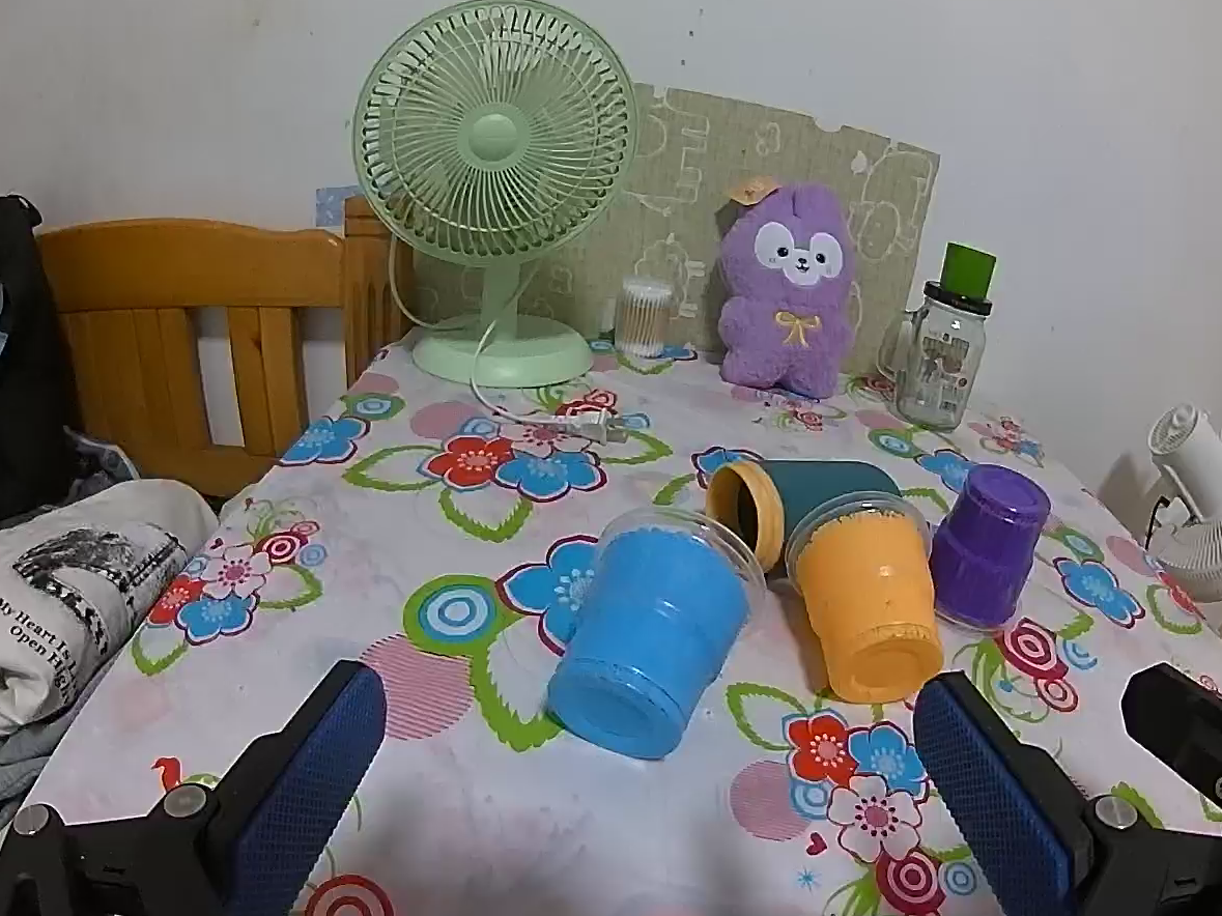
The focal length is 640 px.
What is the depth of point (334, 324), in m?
0.659
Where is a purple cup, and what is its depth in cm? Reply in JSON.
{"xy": [988, 542], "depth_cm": 30.6}
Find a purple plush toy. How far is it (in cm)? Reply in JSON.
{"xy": [790, 289], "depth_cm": 58.0}
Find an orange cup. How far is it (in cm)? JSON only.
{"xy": [867, 600], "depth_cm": 26.0}
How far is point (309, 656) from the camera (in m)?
0.249
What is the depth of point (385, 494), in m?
0.369
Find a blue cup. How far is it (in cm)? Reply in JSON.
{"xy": [656, 636], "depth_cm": 21.8}
